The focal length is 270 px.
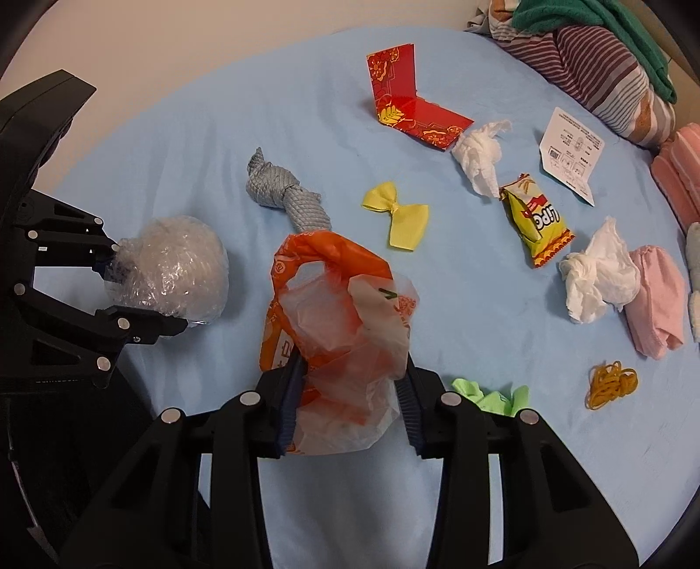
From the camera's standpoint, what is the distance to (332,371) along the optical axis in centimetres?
10.0

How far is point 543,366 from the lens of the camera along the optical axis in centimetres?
16.4

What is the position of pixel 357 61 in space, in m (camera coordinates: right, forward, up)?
(0.013, 0.345, 0.374)

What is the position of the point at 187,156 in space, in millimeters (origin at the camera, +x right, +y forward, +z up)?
(-209, 274, 161)

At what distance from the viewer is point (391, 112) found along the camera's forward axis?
10.72 inches

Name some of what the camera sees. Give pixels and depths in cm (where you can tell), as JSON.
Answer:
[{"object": "folded pink cloth", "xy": [654, 302]}, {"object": "printed paper tag", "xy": [571, 153]}, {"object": "folded red envelope", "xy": [411, 101], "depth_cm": 28.4}, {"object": "yellow snack wrapper", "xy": [534, 219], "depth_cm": 18.7}]

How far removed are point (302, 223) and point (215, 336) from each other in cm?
11.1

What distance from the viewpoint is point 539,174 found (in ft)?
0.770

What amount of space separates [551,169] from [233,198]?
0.356m

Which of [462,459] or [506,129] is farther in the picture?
[506,129]

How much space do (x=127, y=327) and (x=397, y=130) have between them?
0.977 feet

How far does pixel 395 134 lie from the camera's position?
0.258 meters

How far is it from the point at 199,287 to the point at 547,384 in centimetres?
24.9

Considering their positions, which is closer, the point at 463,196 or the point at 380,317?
the point at 380,317

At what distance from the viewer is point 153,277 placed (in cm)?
11.5

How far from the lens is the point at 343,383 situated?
3.89 inches

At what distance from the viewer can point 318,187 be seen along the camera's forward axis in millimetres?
234

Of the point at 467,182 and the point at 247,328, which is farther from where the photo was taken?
the point at 467,182
